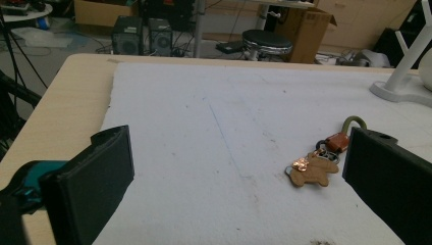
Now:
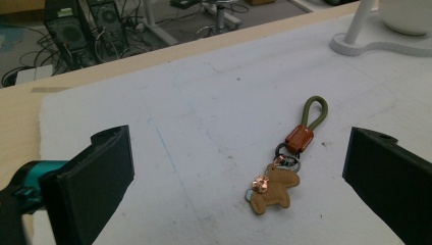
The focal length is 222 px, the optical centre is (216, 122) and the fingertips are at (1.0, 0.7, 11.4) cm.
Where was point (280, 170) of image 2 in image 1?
[320, 159]
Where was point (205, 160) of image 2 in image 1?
[250, 137]
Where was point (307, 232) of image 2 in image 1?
[342, 213]
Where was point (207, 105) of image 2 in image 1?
[255, 101]
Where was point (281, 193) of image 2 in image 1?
[320, 175]
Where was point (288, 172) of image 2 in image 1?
[328, 161]
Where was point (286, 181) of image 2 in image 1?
[326, 167]
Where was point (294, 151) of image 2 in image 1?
[333, 149]
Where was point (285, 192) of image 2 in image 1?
[324, 175]
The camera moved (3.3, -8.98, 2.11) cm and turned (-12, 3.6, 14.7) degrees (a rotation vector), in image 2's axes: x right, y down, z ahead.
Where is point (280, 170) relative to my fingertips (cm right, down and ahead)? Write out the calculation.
In image 1: (320, 159)
Lens distortion: small
Without the rotation = (320, 159) rotated by (12, -3.6, -14.7) degrees = (303, 87)
Disparity in y = 87 − 170 = -83 px
Pixels from centre = 87 − 122 = -35 px
Depth = (focal length × move down − pixels from centre × move ahead) ÷ disparity = (222 × (-8.98) − (-35) × 2.11) ÷ (-83) = (-1993.56 − (-73.85)) ÷ (-83) = -1919.71 ÷ (-83) = 23.1 cm
Right of the camera ≈ 6.8 cm
Down from the camera ≈ 5.1 cm
Offset = (right, down, depth) − fingertips = (6.8, 5.1, 23.1) − (1.0, 0.7, 11.4) = (5.8, 4.4, 11.7) cm
If I closed now, would that point be between the fingertips? no
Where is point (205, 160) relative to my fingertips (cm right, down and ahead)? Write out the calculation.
In image 1: (250, 137)
Lens distortion: small
Without the rotation = (250, 137) rotated by (12, -3.6, -14.7) degrees = (233, 83)
Disparity in y = 83 − 160 = -77 px
Pixels from centre = 83 − 122 = -39 px
Depth = (focal length × move down − pixels from centre × move ahead) ÷ disparity = (222 × (-8.98) − (-39) × 2.11) ÷ (-77) = (-1993.56 − (-82.29)) ÷ (-77) = -1911.27 ÷ (-77) = 24.8 cm
Right of the camera = (x − centre x) × depth ÷ focal length = (205 − 216) × 24.8 ÷ 222 = -1.2 cm
Down from the camera = (y − centre y) × depth ÷ focal length = (160 − 122) × 24.8 ÷ 222 = 4.2 cm
Offset = (right, down, depth) − fingertips = (-1.2, 4.2, 24.8) − (1.0, 0.7, 11.4) = (-2.2, 3.5, 13.4) cm
If I closed now, would that point be between the fingertips? no
